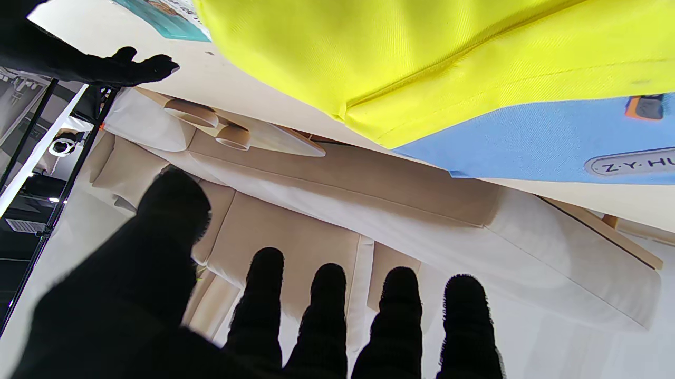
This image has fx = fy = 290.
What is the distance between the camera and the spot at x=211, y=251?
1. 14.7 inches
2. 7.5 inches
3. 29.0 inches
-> 3. 29.0 inches
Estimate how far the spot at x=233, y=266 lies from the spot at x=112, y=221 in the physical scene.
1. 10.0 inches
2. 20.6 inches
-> 2. 20.6 inches
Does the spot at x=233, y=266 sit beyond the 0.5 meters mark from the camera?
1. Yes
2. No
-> 1. Yes
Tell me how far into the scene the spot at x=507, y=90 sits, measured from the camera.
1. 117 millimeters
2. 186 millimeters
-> 2. 186 millimeters
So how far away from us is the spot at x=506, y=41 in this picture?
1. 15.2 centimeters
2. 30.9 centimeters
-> 1. 15.2 centimeters
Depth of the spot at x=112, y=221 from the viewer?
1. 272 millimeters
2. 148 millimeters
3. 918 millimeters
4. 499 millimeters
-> 3. 918 millimeters
